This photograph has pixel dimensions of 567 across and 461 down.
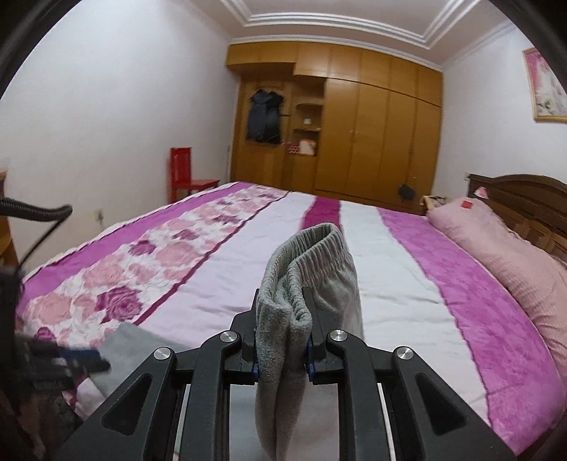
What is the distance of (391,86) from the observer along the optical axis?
2060mm

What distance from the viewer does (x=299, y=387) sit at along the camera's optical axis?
77 millimetres

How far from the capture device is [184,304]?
0.39 metres

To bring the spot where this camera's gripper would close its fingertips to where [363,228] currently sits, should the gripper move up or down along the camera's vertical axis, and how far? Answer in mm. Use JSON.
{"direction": "up", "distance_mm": 85}

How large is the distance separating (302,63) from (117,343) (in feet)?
10.59

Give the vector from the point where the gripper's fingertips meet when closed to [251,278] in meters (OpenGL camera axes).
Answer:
(-0.082, -0.059, -0.384)

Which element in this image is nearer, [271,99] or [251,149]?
[271,99]

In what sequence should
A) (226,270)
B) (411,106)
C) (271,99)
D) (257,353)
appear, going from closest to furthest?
1. (257,353)
2. (226,270)
3. (411,106)
4. (271,99)

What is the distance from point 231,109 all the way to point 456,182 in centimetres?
334.7

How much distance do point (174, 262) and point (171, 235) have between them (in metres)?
0.17

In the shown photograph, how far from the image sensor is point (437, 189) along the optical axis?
2.27m

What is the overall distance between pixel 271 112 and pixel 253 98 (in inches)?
16.00

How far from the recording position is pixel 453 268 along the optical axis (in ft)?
2.16

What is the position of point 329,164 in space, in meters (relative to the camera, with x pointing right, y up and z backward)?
(0.577, 0.943, -2.644)

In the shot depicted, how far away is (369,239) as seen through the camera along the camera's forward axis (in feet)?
2.81

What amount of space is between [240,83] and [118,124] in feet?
8.13

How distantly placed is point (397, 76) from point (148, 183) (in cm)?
323.1

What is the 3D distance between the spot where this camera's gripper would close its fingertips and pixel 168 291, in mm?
388

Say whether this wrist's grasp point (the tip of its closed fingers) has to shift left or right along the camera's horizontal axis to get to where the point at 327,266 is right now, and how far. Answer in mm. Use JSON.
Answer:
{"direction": "right", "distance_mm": 26}

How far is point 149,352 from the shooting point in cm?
26.3

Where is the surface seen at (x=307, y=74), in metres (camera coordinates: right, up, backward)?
(0.294, 2.155, -2.264)

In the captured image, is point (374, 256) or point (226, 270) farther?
point (374, 256)

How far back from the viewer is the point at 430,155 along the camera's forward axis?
2258 millimetres

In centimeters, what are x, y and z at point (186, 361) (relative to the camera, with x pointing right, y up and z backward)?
(-3.6, -4.5, -6.4)

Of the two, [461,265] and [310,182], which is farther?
[310,182]

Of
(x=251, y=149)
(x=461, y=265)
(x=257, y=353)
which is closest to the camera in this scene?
(x=257, y=353)

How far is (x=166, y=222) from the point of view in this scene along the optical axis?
737 millimetres
